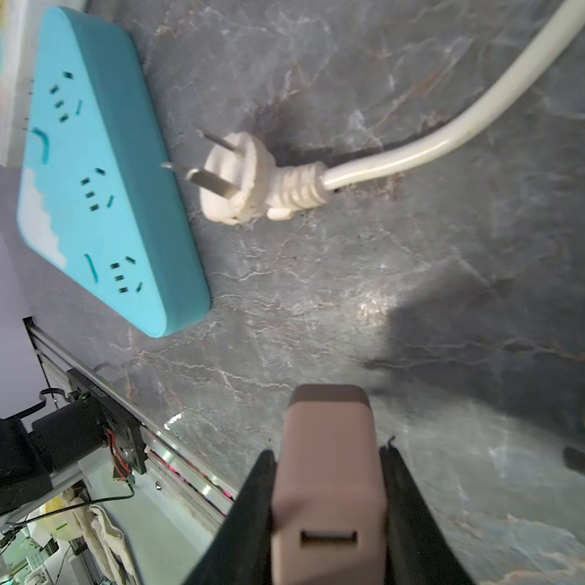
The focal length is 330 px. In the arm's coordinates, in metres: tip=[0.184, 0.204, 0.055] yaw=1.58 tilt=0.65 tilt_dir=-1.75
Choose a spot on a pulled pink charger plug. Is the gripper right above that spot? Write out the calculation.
Pulled pink charger plug: pixel (326, 501)
Where the gripper would land: (393, 389)
Offset right in the picture ≈ 0.013 m (measured in the arm's xy plane; from this camera angle, the point appears left of the landing spot)
Offset up in the picture ≈ 0.016 m (measured in the arm's xy plane; from this camera angle, the point appears below the landing spot)
Picture right, in the arm's axes = (cos(yaw), sin(yaw)) = (cos(1.58), sin(1.58)) = (-0.009, 1.000)
Picture up, in the arm's axes = (-sin(yaw), cos(yaw)) = (-1.000, -0.009)
Move = offset right × picture right + offset up × picture up = 0.013 × (-0.009, 1.000) + 0.016 × (-1.000, -0.009) = (-0.016, 0.013) m
Target = tip + move = (0.184, 0.204) + (-0.016, 0.013) = (0.168, 0.217) m
Distance to move = √((-0.016)² + 0.013²) = 0.021 m
Lined up (within 0.02 m)? 0.021 ≥ 0.02, so no
